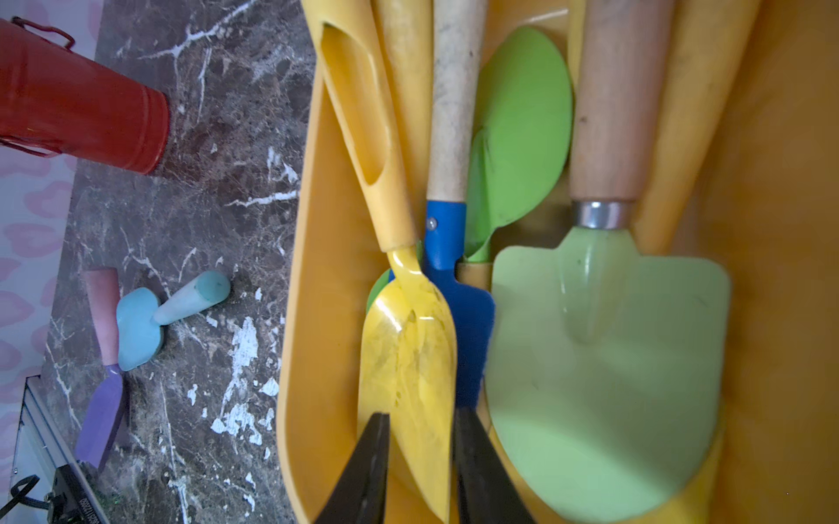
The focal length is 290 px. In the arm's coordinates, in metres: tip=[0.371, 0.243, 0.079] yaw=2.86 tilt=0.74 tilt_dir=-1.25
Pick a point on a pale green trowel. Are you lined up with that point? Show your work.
Pale green trowel: pixel (604, 376)
Going straight down, the gripper lands at: (444, 407)
Gap right in the image ~ 0.056 m
Gap up in the image ~ 0.014 m
Image right, in the arm's axes = (cos(yaw), sin(yaw)) = (cos(2.86), sin(2.86)) = (-0.961, 0.278)
Image up, in the arm's axes = (-sin(yaw), cos(yaw)) = (-0.278, -0.961)
Move = gap right * image right + gap up * image up = 0.056 * (-0.961, 0.278) + 0.014 * (-0.278, -0.961) = (-0.058, 0.002) m
New position = tip + move = (0.371, 0.243) + (-0.058, 0.002) = (0.313, 0.245) m
Length of the move = sqrt((-0.058)**2 + 0.002**2) = 0.058 m
Lined up (within 0.02 m)? 0.058 >= 0.02, so no
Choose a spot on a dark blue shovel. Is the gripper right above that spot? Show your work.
Dark blue shovel: pixel (472, 309)
Going straight down, the gripper lands at: (444, 407)
Gap right in the image ~ 0.012 m
Gap up in the image ~ 0.036 m
Image right, in the arm's axes = (cos(yaw), sin(yaw)) = (cos(2.86), sin(2.86)) = (-0.961, 0.278)
Image up, in the arm's axes = (-sin(yaw), cos(yaw)) = (-0.278, -0.961)
Move = gap right * image right + gap up * image up = 0.012 * (-0.961, 0.278) + 0.036 * (-0.278, -0.961) = (-0.022, -0.031) m
New position = tip + move = (0.371, 0.243) + (-0.022, -0.031) = (0.349, 0.212) m
Length of the move = sqrt((-0.022)**2 + (-0.031)**2) = 0.038 m
Lined up (within 0.02 m)? 0.038 >= 0.02, so no
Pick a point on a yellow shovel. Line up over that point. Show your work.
Yellow shovel: pixel (409, 345)
Going straight down, the gripper lands at: (444, 407)
Gap right in the image ~ -0.020 m
Gap up in the image ~ 0.020 m
Image right, in the arm's axes = (cos(yaw), sin(yaw)) = (cos(2.86), sin(2.86)) = (-0.961, 0.278)
Image up, in the arm's axes = (-sin(yaw), cos(yaw)) = (-0.278, -0.961)
Move = gap right * image right + gap up * image up = -0.020 * (-0.961, 0.278) + 0.020 * (-0.278, -0.961) = (0.014, -0.025) m
New position = tip + move = (0.371, 0.243) + (0.014, -0.025) = (0.385, 0.218) m
Length of the move = sqrt(0.014**2 + (-0.025)**2) = 0.029 m
Lined up to begin with (within 0.02 m)? 0.029 >= 0.02, so no
